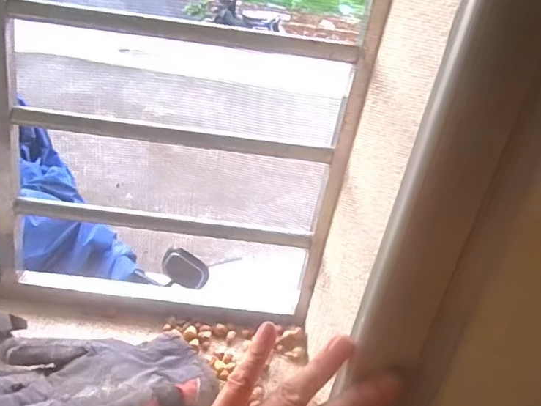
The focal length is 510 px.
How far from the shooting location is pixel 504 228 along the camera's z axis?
29.7 centimetres

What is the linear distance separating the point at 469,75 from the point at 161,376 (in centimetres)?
40.3

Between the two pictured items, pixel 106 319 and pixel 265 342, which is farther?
pixel 106 319

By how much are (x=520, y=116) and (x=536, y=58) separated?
0.093ft

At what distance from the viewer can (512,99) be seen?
25.4 centimetres

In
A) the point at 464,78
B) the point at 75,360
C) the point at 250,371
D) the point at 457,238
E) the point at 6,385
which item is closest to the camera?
the point at 464,78

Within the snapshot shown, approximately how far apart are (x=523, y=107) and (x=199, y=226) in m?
0.451

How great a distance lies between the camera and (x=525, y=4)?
0.233m

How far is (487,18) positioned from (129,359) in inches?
17.68

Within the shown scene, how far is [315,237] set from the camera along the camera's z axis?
0.637 m

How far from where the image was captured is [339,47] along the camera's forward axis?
53.8cm

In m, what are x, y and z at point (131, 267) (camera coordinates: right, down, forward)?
(-0.262, 0.122, 0.942)

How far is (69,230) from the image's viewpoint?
0.957 meters

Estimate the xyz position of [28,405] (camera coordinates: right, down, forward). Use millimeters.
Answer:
(-204, 171, 417)

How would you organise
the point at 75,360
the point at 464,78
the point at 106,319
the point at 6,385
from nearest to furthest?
the point at 464,78, the point at 6,385, the point at 75,360, the point at 106,319

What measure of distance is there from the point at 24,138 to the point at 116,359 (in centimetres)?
78.6

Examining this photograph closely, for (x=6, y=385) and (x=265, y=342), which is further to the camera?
(x=6, y=385)

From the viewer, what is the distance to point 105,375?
19.26 inches

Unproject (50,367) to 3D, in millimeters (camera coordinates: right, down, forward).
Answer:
(-224, 167, 503)

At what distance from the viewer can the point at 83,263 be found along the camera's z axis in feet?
3.118

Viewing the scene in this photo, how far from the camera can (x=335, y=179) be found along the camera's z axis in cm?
59.4

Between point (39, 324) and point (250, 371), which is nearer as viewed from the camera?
point (250, 371)

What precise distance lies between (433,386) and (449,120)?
0.181 m
